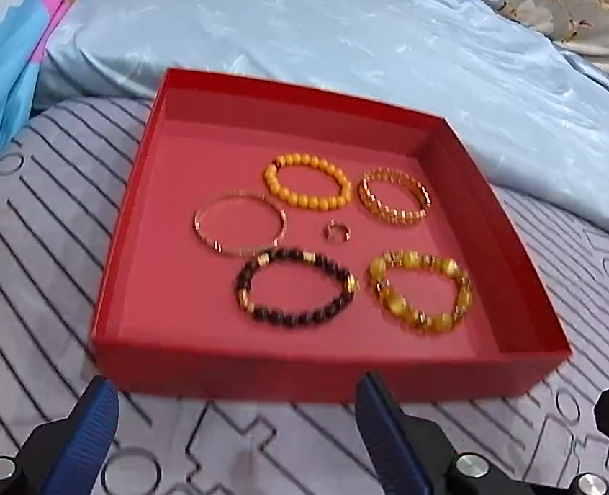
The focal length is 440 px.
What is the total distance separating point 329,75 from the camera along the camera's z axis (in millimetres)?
394

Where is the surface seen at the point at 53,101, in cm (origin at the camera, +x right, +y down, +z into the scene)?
(-23.0, -14.0, 35.1)

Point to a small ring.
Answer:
[336, 230]

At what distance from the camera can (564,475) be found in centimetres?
20.9

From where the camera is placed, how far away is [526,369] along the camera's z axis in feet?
0.683

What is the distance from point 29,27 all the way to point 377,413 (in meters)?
0.399

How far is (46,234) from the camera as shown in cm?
23.0

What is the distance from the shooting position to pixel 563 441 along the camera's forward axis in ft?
0.741

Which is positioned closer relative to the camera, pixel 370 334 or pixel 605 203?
pixel 370 334

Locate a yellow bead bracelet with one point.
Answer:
(421, 292)

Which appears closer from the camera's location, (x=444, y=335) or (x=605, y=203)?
(x=444, y=335)

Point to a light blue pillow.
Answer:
(378, 32)

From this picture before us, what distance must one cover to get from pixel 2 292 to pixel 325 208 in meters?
0.213

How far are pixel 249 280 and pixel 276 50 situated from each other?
26.6 centimetres

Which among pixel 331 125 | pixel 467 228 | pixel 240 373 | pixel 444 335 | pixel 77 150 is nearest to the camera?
pixel 240 373

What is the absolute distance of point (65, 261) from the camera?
0.727 feet

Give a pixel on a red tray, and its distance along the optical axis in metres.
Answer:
(306, 375), 0.179 metres

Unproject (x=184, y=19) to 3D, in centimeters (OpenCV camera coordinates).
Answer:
(-11.8, -24.4, 41.3)

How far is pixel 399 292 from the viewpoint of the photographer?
0.894ft

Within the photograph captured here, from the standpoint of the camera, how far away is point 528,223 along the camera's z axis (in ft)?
1.248

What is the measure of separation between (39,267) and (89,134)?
5.45 inches

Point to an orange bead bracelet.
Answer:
(306, 184)

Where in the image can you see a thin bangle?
(239, 225)
